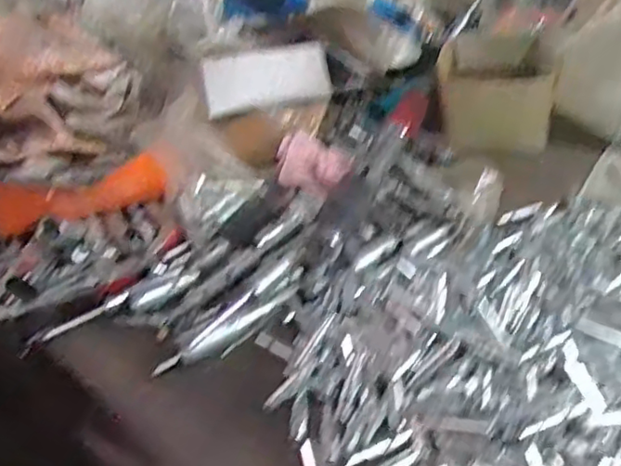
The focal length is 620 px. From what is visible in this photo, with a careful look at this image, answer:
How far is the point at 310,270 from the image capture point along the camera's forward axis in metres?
0.608

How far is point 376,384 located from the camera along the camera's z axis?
0.484 meters

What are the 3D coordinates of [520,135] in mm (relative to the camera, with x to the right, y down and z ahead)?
(255, -118, 745)

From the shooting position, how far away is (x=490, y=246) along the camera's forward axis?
0.604m

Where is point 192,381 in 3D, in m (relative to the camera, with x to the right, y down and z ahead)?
(-0.100, 0.126, 0.535)

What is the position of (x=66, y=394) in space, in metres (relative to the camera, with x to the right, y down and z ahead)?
(-0.398, 0.263, 1.042)

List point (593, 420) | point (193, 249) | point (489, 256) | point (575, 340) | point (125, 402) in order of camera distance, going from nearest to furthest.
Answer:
1. point (593, 420)
2. point (575, 340)
3. point (125, 402)
4. point (489, 256)
5. point (193, 249)

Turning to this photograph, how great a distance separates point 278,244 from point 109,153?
0.192 meters

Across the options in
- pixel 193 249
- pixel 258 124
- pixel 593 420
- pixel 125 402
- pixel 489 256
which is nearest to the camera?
pixel 593 420

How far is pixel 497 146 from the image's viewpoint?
2.461 ft

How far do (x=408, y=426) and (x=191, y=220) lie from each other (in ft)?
1.049

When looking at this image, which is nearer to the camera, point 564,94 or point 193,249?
point 193,249

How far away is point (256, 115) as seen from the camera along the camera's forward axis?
2.326ft

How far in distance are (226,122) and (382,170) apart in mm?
180

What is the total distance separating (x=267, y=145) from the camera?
0.732m

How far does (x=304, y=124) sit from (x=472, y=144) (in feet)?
0.676

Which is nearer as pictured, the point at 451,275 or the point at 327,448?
the point at 327,448

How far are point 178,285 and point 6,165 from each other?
190 mm

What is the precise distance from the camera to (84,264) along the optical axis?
59.3 cm

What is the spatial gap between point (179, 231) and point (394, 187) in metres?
0.239

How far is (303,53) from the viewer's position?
717 millimetres

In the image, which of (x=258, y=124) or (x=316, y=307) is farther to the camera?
(x=258, y=124)

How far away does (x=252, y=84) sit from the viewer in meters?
0.689
